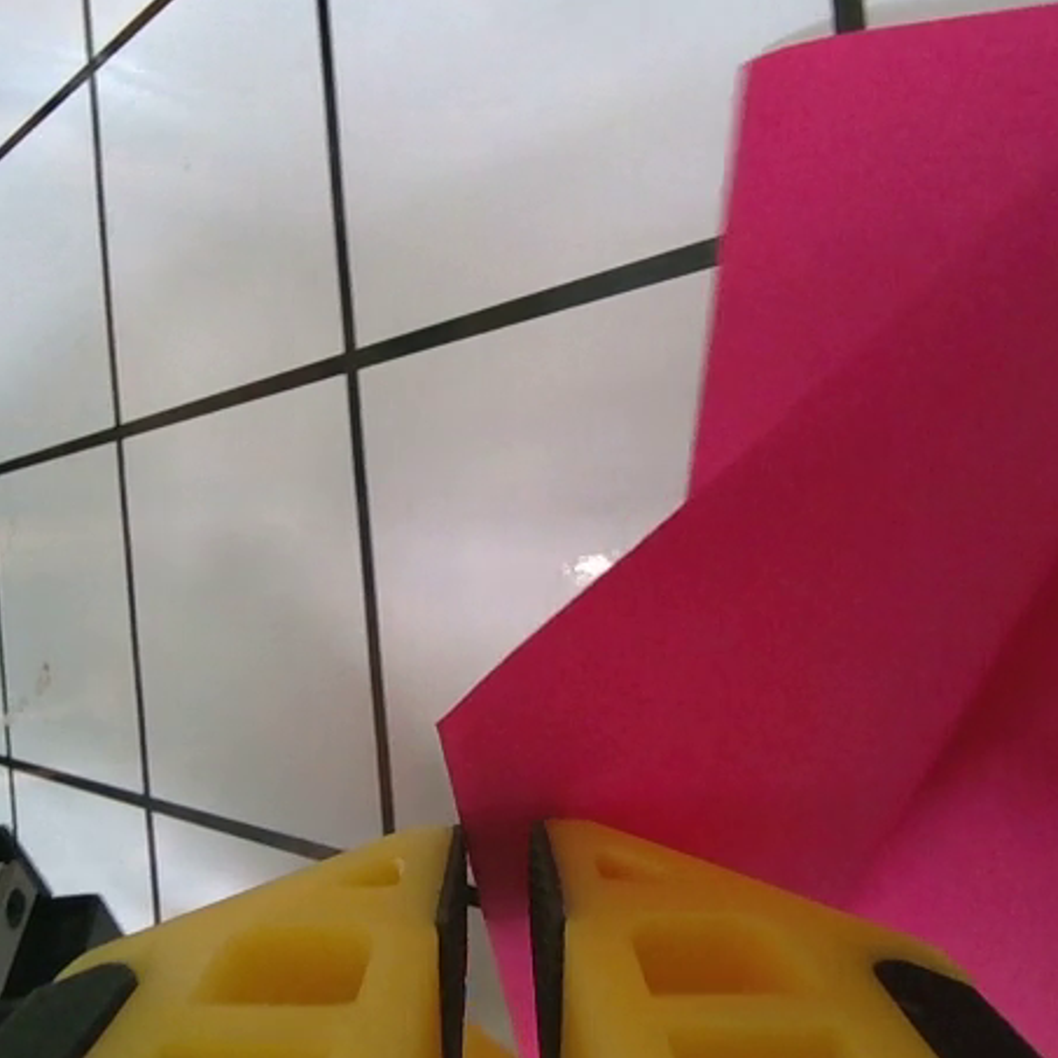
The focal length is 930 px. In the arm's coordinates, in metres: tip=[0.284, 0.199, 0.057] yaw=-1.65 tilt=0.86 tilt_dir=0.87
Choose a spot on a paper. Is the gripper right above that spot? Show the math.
Paper: at (905, 678)
Going straight down, the gripper lands at: (512, 866)
Gap right in the image ~ 0.027 m
Gap up in the image ~ 0.017 m
Image right, in the arm's axes = (cos(yaw), sin(yaw)) = (cos(-1.65), sin(-1.65)) = (-0.079, -0.997)
Image up, in the arm's axes = (-sin(yaw), cos(yaw)) = (0.997, -0.079)
Move = gap right * image right + gap up * image up = 0.027 * (-0.079, -0.997) + 0.017 * (0.997, -0.079) = (0.015, -0.028) m
Goal = tip + move = (0.284, 0.199) + (0.015, -0.028) = (0.299, 0.171) m
Length of the move = sqrt(0.015**2 + (-0.028)**2) = 0.032 m
Lined up (within 0.02 m)? 0.032 >= 0.02, so no
